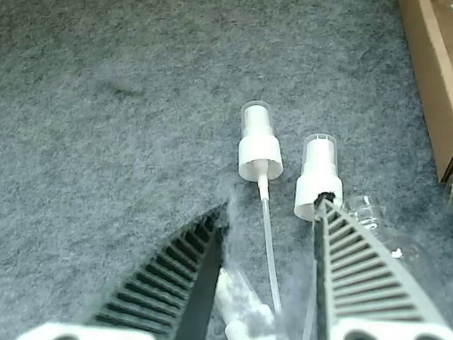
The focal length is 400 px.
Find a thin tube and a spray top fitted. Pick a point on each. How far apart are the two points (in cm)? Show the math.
Thin tube: pixel (271, 265), depth ≈ 18.8 cm
Spray top fitted: pixel (319, 178), depth ≈ 18.9 cm
Difference in the image plane ≈ 4.6 cm
Depth difference = 18.9 - 18.8 = 0.1 cm
Straight-line distance = √(difference in the image plane² + depth difference²) = √(4.6² + 0.1²) = 4.6 cm
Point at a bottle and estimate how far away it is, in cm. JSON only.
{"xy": [362, 207], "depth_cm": 19.2}
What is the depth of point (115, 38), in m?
0.30
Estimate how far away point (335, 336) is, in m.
0.08
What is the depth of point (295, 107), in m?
0.23
